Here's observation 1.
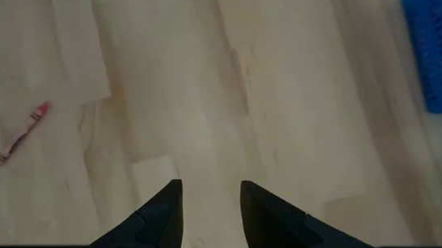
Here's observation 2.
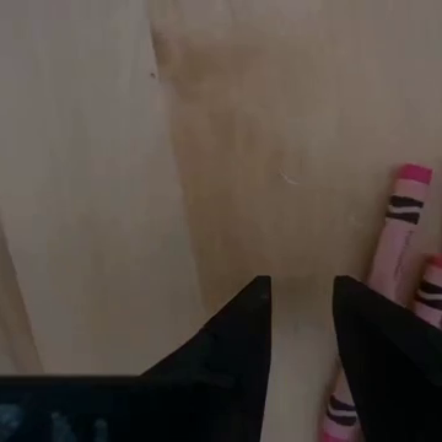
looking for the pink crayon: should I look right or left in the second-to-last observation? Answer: Left.
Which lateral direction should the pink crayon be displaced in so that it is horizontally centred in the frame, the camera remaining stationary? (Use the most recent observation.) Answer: Left.
